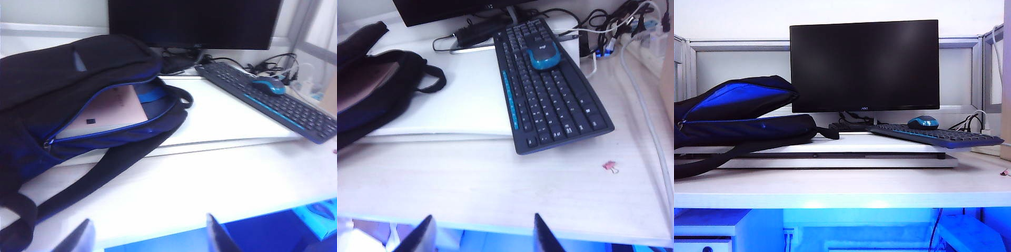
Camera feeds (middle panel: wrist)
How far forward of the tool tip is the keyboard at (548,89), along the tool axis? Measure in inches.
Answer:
13.0
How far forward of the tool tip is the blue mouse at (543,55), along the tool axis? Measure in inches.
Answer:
15.3
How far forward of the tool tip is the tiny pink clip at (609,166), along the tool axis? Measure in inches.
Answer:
8.8
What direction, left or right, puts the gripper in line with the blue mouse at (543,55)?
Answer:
right
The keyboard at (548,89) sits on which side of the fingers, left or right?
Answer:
right
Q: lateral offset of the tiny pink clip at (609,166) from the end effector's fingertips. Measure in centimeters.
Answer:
right by 16.0
